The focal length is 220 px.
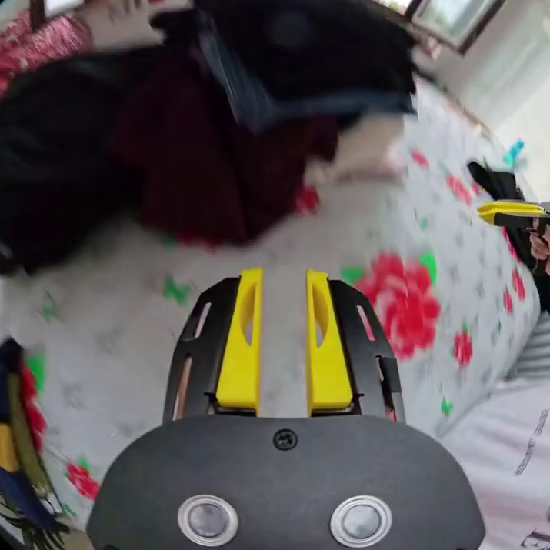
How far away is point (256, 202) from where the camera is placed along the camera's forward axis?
457mm

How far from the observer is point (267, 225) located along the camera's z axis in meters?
0.481

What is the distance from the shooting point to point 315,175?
0.523 metres

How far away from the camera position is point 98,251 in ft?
1.089

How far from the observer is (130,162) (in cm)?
30.4

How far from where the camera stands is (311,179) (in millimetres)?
528

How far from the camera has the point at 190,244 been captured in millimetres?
354
